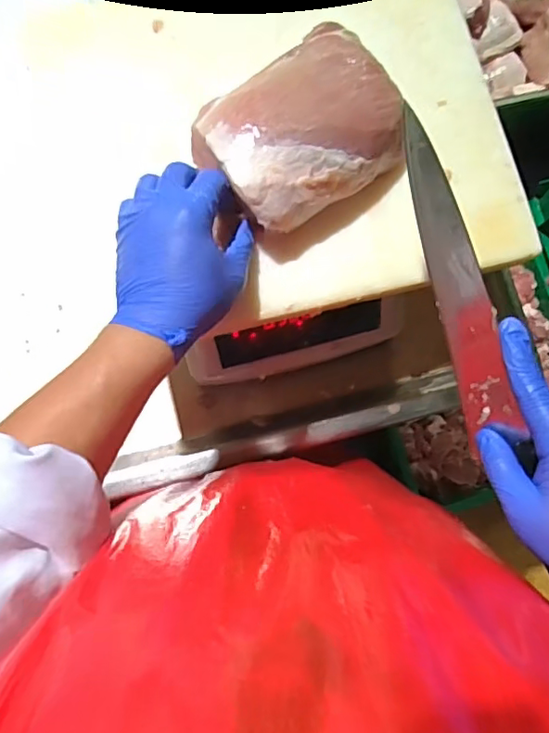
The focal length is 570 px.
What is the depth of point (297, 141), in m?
0.406
